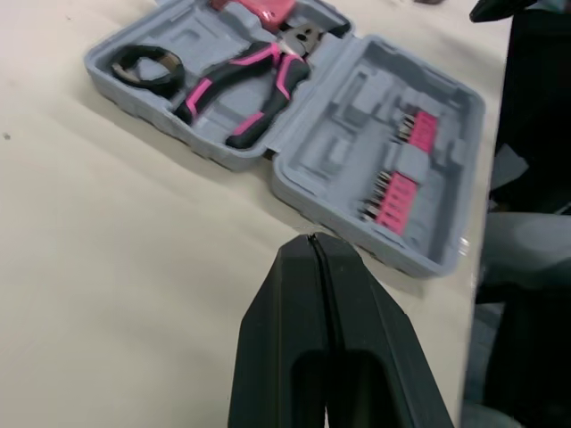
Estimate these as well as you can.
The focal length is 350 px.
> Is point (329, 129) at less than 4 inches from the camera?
nope
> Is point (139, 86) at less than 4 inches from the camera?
nope
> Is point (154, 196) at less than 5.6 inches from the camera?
nope
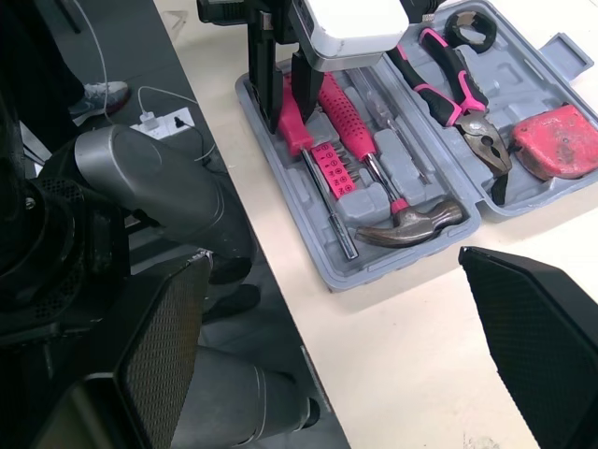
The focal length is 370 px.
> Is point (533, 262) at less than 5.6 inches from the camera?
yep
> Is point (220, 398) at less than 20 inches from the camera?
yep
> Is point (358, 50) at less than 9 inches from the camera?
yep
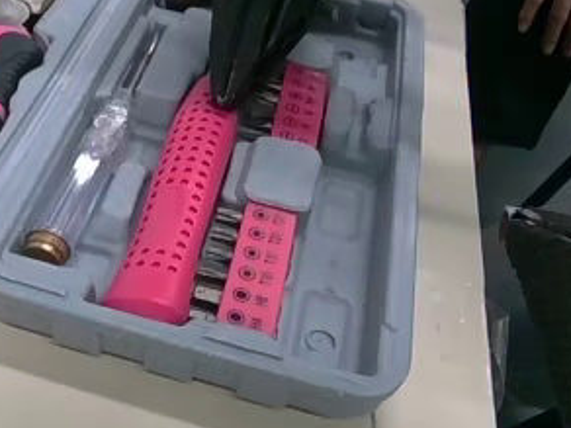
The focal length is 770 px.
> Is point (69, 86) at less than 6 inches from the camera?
nope
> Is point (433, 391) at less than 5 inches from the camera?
nope
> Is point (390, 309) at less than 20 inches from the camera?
yep
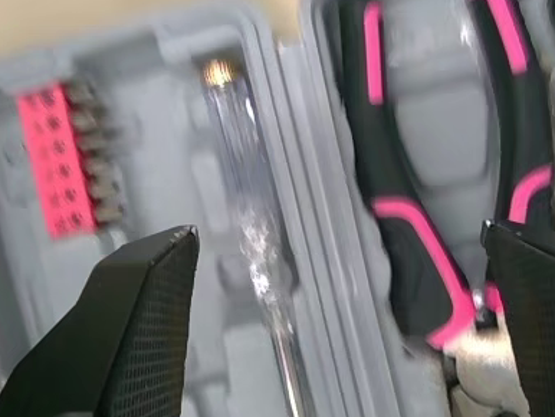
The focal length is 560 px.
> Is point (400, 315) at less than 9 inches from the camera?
yep
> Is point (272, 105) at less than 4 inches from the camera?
nope
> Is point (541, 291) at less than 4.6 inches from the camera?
yep
